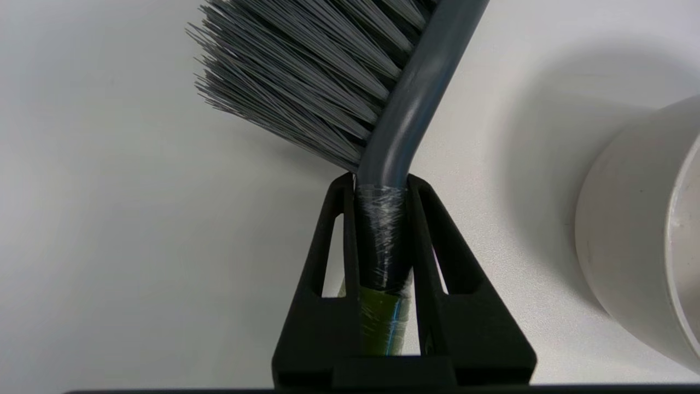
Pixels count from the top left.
How far off is the brush at x=350, y=82 from point x=85, y=150? Answer in cm.
Answer: 12.9
Is it more than 30 centimeters from the camera to point x=556, y=254? Return a boolean.
Answer: false
Where in the image can you see a bowl?
Answer: x=639, y=229
how far is it point x=120, y=151 to point x=670, y=70
Answer in cm.
Answer: 26.1
